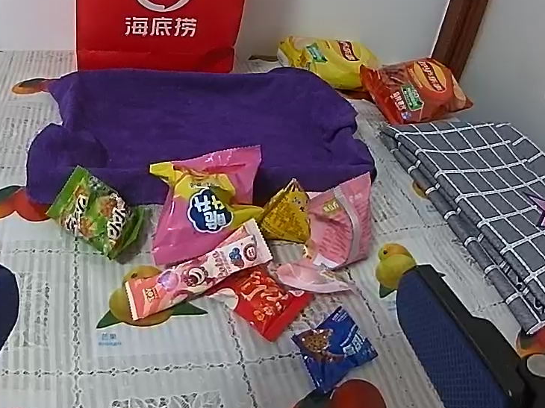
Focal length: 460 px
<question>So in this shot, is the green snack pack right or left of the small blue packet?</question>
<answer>left</answer>
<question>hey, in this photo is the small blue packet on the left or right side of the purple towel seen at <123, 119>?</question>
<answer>right</answer>
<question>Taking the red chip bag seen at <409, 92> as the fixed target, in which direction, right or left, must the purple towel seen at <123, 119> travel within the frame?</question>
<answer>right</answer>
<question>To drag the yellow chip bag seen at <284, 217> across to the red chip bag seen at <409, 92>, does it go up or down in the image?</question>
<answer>up</answer>
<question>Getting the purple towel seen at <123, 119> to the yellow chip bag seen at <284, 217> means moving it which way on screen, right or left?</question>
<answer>right</answer>
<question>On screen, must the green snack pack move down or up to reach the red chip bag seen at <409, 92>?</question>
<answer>up</answer>
